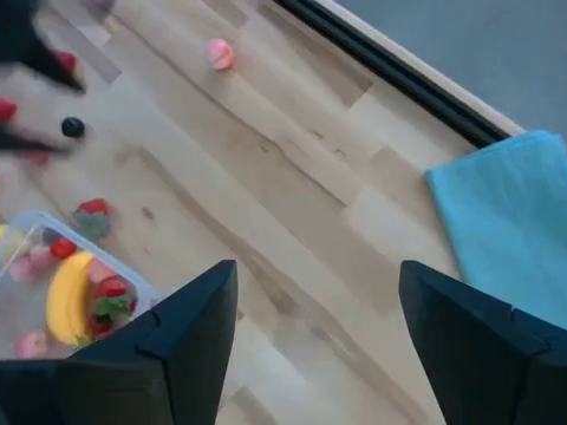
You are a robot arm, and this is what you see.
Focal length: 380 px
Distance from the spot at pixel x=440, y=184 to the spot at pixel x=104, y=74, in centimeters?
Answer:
41.9 cm.
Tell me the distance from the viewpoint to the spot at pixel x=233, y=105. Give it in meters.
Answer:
0.436 m.
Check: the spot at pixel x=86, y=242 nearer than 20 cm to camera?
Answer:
No.
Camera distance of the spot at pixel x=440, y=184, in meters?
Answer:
0.362 m.
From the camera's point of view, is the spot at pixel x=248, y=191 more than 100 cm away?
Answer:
No.
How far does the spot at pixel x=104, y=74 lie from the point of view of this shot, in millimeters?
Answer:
483 mm.
